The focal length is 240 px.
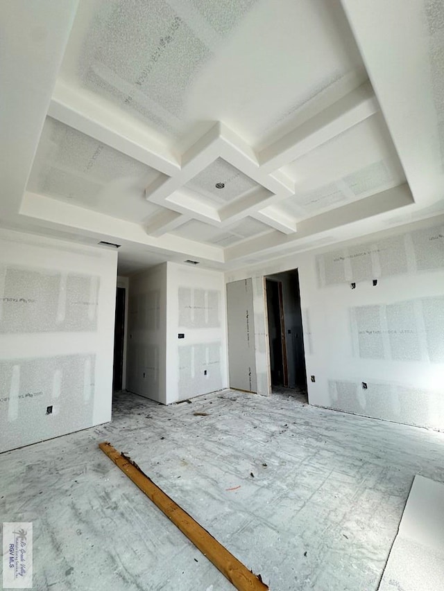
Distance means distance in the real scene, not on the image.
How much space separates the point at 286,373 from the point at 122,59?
5607 millimetres

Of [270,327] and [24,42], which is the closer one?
[24,42]

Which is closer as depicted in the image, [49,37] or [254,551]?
[49,37]

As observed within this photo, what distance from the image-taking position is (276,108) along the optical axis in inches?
70.7

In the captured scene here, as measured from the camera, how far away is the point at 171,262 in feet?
15.6

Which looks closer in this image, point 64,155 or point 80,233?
point 64,155

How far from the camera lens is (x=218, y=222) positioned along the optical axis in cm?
338

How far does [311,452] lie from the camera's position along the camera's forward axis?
8.20ft

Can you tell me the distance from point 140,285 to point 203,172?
3.55 m

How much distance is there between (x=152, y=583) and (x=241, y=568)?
1.52 ft

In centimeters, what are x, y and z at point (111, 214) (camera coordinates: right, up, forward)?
(-153, 113, 329)

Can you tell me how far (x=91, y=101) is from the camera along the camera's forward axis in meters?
1.70

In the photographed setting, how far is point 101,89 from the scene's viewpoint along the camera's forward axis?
63.8 inches

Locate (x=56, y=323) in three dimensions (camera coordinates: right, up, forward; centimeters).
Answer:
(-226, -38, 324)

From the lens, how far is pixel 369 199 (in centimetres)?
304

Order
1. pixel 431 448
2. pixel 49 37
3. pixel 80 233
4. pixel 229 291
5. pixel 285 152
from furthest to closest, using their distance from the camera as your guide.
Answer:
pixel 229 291 > pixel 80 233 > pixel 431 448 > pixel 285 152 > pixel 49 37

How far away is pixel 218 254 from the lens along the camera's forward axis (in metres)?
4.88

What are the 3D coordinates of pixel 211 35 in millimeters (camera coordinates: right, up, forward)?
(-61, 1472, 1344)

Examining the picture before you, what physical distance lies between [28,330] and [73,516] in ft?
7.35

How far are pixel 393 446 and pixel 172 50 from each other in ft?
13.0

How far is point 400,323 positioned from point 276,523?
2990 millimetres

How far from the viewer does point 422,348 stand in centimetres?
315

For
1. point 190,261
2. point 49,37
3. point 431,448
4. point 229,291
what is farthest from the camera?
point 229,291
